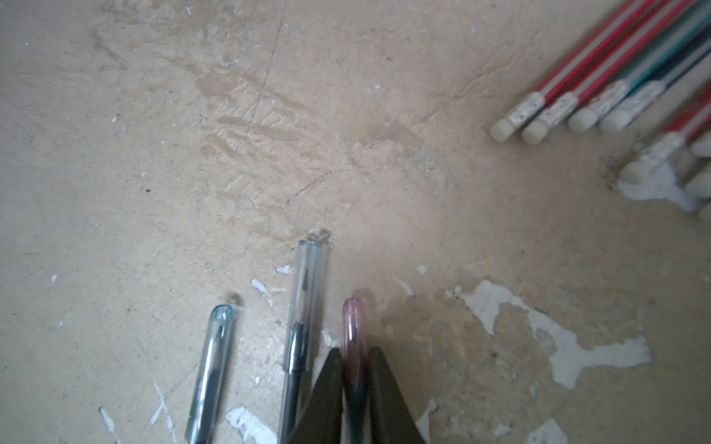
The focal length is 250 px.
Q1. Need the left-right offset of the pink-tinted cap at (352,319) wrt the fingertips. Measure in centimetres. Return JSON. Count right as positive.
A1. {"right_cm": -0.1}

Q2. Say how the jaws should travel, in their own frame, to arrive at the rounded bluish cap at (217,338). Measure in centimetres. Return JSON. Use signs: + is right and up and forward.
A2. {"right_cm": -5.6, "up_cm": 0.3, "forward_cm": 0.8}

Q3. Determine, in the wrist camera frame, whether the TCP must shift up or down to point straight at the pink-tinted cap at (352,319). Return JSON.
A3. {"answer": "up"}

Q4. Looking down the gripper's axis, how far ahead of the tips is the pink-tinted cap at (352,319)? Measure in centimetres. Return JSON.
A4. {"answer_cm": 0.8}

